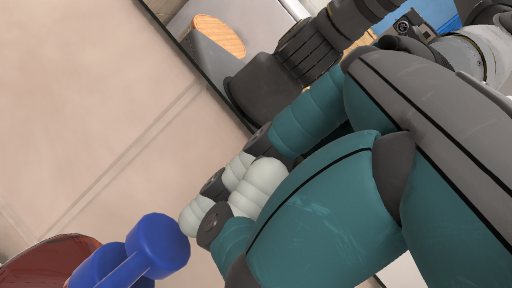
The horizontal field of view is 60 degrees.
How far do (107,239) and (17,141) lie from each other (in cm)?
9.7

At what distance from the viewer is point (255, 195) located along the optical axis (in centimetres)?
11.9

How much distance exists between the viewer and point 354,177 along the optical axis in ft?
0.252

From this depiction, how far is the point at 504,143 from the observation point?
6.5 cm

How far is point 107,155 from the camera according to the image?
0.298m

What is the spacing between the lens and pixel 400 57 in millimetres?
101

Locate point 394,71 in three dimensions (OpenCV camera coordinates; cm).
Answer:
(3.0, -1.6, 9.5)

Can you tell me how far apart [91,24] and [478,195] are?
0.268 meters

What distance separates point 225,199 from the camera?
140 millimetres

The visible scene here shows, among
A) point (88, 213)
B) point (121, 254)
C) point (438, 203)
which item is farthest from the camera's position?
point (88, 213)

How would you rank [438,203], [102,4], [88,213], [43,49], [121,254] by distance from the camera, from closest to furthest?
[438,203] → [121,254] → [102,4] → [43,49] → [88,213]

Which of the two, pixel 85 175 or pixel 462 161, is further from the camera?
pixel 85 175

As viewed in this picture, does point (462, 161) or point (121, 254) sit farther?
point (121, 254)

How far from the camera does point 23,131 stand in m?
0.316

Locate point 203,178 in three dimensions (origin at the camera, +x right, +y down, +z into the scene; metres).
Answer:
(-0.033, 0.022, 0.280)

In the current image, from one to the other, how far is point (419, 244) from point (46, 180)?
31.0 centimetres

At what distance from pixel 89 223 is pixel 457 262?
0.985 feet

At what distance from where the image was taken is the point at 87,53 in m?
0.284

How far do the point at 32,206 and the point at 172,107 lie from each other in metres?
0.147

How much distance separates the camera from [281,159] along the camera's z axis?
13.4 centimetres

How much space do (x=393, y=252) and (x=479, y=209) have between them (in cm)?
2.3

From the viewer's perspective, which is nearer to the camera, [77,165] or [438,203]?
[438,203]

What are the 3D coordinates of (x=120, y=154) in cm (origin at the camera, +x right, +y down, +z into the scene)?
(-9.1, 0.7, 29.5)
